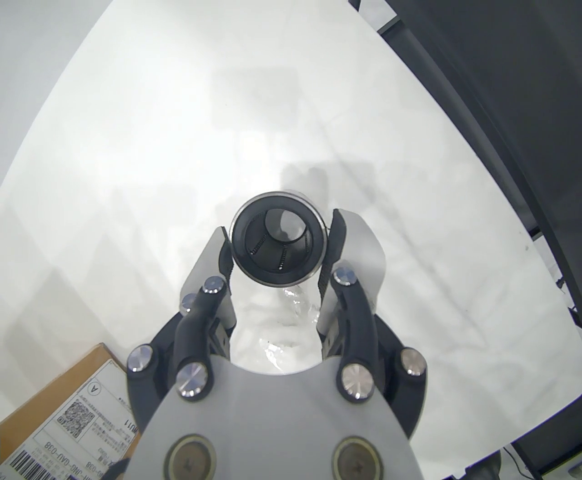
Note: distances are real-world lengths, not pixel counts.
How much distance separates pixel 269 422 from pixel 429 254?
171 millimetres

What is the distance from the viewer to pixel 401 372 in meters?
0.063

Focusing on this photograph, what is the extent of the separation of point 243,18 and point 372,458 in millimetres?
241

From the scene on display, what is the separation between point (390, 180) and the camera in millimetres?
161

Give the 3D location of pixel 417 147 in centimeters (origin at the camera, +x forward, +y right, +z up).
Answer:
(15.4, 9.9, 6.3)

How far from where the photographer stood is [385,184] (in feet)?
0.532

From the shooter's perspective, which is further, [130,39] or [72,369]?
[72,369]

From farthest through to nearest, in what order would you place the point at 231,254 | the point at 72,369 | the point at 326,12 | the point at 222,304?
the point at 72,369 > the point at 326,12 > the point at 231,254 > the point at 222,304

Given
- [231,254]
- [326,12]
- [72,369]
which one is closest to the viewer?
[231,254]

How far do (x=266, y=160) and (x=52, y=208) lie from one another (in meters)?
0.225

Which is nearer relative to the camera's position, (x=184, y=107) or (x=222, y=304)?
(x=222, y=304)

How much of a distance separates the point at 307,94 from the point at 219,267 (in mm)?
140

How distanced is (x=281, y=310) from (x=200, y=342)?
13.4cm

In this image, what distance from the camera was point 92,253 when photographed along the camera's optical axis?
0.212m

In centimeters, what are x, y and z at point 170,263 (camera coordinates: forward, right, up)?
(20.1, -10.4, -2.9)

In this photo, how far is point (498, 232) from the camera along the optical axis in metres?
0.157

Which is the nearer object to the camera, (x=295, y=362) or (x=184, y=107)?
(x=184, y=107)

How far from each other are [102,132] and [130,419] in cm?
28.0

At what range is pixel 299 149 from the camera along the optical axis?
16.6cm

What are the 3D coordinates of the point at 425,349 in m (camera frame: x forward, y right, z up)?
(0.184, 0.128, -0.105)

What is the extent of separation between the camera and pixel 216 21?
0.155 metres

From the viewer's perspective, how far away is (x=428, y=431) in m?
0.201

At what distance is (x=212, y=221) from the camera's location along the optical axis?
0.187 meters
